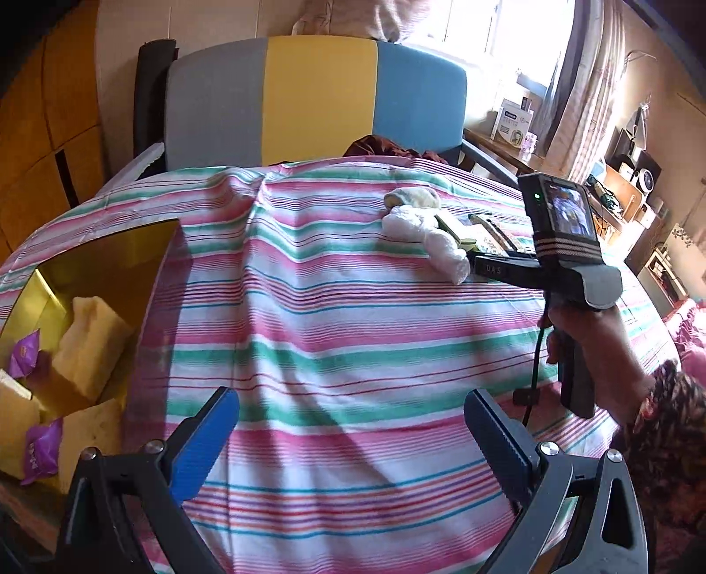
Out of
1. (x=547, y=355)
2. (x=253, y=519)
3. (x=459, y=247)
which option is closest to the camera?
(x=253, y=519)

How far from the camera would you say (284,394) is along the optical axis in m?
0.178

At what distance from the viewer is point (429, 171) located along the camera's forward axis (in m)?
0.442

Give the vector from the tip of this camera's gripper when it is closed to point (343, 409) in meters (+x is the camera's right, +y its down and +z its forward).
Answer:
(-0.005, 0.034, 0.046)

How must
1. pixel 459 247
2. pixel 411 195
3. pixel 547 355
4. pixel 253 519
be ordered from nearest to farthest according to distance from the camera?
pixel 253 519
pixel 547 355
pixel 459 247
pixel 411 195

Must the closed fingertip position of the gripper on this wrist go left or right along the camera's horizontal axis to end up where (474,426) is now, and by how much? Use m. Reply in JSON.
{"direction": "right", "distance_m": 0.051}

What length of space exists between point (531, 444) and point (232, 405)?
0.378 feet

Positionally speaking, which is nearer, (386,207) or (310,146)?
(386,207)

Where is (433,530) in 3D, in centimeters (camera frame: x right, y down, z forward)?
(5.3, 14.2, 12.4)

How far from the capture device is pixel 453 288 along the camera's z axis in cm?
27.5

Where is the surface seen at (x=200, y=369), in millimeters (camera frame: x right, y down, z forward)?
(-115, 47, 182)

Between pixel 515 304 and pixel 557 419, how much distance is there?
0.471 ft

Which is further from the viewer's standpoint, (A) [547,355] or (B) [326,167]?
(B) [326,167]

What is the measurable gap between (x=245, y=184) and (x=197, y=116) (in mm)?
672

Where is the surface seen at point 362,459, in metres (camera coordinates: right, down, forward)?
(0.008, 0.097, 0.155)

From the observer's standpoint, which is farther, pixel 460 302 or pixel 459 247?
pixel 459 247

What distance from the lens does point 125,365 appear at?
0.565 feet

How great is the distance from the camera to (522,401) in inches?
7.21

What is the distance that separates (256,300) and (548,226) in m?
0.241

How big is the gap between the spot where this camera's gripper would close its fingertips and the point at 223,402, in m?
0.062

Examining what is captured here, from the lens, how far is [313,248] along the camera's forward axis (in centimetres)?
28.8

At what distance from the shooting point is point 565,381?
0.597ft

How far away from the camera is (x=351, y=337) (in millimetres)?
217

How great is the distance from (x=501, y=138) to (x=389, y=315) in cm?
125.5

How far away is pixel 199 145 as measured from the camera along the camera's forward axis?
70.9cm

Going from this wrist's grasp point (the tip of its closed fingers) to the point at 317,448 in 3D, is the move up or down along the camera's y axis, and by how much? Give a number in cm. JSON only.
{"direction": "down", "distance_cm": 5.6}

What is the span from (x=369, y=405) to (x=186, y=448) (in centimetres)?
13.4
